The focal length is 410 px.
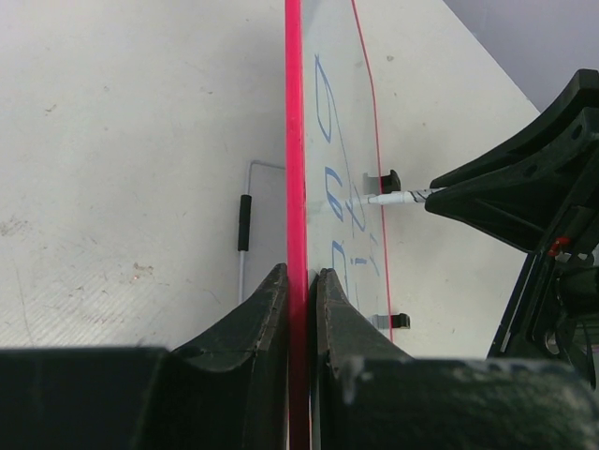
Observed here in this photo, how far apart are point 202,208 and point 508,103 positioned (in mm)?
506

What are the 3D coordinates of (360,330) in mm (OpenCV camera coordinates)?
(13, 22, 86)

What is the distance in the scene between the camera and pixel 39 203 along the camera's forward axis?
322 mm

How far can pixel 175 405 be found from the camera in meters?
0.038

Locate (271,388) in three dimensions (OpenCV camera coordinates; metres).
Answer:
(-0.005, 0.030, 0.075)

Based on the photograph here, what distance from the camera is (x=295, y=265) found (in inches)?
4.95

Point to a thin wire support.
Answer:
[243, 225]

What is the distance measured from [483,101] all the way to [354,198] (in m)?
0.455

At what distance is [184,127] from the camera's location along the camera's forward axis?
38.6 centimetres

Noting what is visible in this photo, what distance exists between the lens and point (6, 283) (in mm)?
300

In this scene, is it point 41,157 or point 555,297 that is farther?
point 555,297

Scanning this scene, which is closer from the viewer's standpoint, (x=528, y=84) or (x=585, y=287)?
(x=585, y=287)

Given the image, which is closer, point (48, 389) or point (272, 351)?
point (48, 389)

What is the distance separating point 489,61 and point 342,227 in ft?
1.860

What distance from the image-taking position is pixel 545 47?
0.612 m

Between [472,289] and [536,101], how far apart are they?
402 mm

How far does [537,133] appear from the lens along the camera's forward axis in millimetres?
233

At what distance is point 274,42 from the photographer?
455mm
